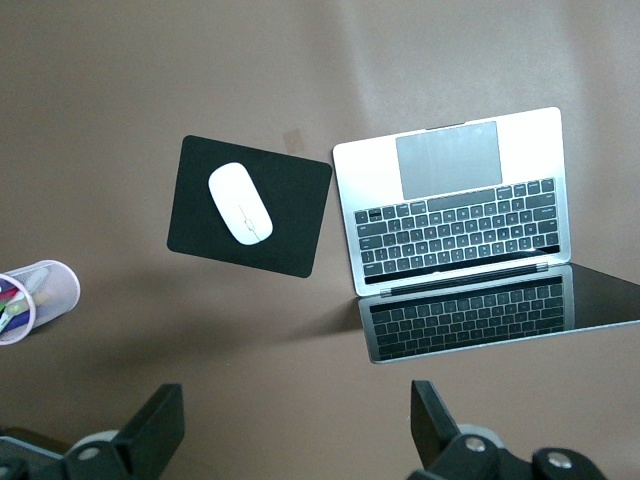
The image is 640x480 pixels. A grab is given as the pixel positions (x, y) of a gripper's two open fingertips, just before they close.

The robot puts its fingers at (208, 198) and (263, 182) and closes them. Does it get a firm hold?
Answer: Yes

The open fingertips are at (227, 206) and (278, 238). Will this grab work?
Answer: No

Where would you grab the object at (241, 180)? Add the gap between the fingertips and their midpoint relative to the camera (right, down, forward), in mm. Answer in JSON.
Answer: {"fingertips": [[217, 216], [267, 192]], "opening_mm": 76, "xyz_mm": [-110, -53, 526]}

